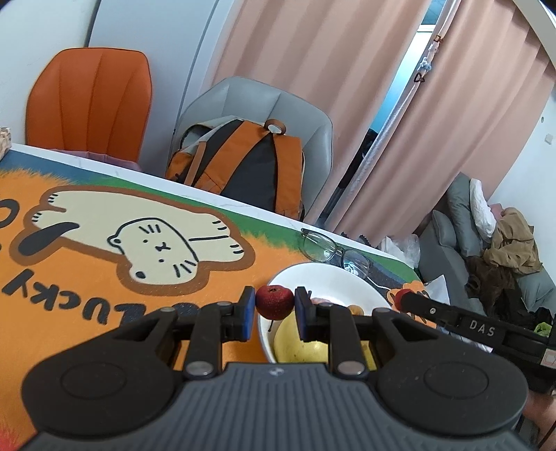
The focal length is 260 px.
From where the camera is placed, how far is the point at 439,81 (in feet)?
3.779

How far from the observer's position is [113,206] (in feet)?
1.052

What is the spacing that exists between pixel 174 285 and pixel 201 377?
0.243 m

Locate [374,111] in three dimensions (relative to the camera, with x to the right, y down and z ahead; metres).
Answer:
(0.588, -0.717, 1.342)

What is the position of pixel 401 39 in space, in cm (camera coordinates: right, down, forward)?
(72.7, -110.6, 104.3)

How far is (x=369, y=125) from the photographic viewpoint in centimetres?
140.4

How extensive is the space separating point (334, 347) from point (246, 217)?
36.7 cm

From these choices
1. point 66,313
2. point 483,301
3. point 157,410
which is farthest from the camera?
point 483,301

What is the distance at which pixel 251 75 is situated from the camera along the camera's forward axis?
1.196m

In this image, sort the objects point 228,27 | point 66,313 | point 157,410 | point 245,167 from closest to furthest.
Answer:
point 157,410, point 66,313, point 245,167, point 228,27

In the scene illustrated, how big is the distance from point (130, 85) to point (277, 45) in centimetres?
80.7

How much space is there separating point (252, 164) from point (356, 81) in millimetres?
1029

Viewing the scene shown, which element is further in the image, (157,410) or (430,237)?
(430,237)

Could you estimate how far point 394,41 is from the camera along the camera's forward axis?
1057 millimetres

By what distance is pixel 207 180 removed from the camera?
1.971ft

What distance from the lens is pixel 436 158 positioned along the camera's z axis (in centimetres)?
151.6

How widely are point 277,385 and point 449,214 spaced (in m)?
2.258

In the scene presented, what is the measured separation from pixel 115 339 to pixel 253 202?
0.572 m

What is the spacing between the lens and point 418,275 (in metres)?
1.761

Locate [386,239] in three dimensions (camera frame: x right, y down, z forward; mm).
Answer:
(902, 65, 1958)

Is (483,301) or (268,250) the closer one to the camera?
(268,250)

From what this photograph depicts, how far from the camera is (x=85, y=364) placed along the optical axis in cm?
5.0
